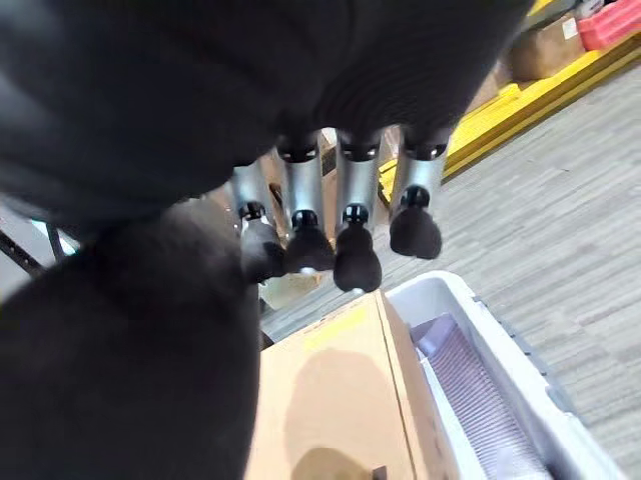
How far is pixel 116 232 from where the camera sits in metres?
0.090

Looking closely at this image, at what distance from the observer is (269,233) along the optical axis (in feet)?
0.390

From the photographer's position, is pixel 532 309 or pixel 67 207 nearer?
pixel 67 207

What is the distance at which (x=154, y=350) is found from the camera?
0.304ft

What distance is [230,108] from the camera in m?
0.064

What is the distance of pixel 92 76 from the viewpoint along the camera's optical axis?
0.165ft

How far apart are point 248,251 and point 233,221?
2.6 cm

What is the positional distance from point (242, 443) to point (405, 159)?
0.368 ft

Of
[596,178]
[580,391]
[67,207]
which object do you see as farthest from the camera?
[596,178]

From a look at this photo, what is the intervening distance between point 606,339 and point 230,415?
101.7 centimetres

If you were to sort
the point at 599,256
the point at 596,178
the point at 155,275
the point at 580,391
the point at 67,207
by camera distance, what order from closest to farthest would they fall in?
the point at 67,207, the point at 155,275, the point at 580,391, the point at 599,256, the point at 596,178

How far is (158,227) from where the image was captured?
11.3 cm

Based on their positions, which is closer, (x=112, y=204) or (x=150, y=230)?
(x=112, y=204)

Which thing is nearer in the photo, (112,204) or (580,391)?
(112,204)

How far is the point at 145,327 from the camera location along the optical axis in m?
0.093

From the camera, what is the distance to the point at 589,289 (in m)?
0.881

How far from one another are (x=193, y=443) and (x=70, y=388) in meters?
0.038

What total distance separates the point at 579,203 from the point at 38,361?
4.861ft

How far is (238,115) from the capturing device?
0.066 metres

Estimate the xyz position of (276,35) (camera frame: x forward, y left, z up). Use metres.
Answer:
(0.054, 0.005, 0.038)

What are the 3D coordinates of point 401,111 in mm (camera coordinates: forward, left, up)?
(80, -24, 36)

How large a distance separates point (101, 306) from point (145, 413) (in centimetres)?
3.2

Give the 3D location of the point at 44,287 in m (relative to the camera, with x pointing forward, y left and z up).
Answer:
(0.087, 0.071, -0.009)
